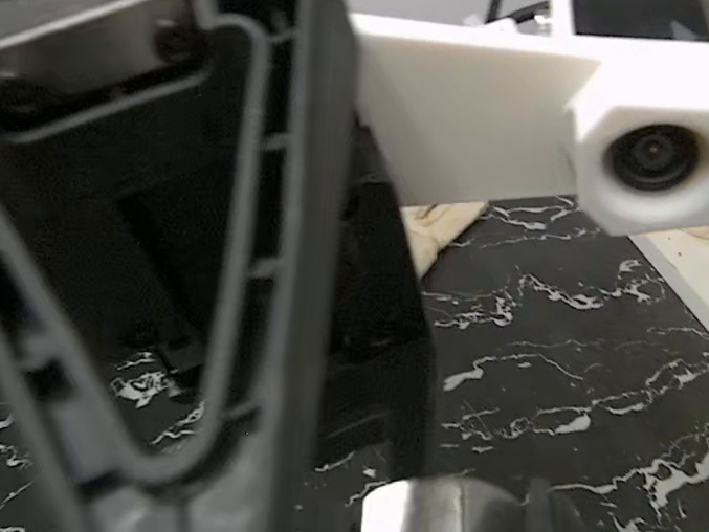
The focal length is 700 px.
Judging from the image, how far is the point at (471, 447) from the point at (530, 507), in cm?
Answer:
34.5 centimetres
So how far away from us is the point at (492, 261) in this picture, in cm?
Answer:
58.4 centimetres
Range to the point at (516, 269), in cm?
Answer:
57.4 centimetres
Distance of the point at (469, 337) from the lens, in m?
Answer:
0.506 metres
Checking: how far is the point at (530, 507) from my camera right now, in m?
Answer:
0.092 metres
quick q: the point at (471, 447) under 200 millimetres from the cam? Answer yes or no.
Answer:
no
